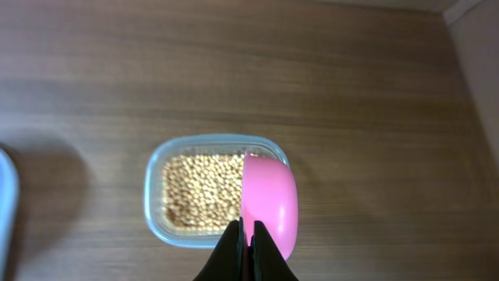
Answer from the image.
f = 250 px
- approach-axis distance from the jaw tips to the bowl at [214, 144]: 0.195 m
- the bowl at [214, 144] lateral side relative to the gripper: Left
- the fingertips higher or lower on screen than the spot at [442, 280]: Higher
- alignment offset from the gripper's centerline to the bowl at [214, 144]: Left by 0.040 m, down by 0.056 m
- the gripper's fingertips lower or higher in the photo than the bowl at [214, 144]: Lower
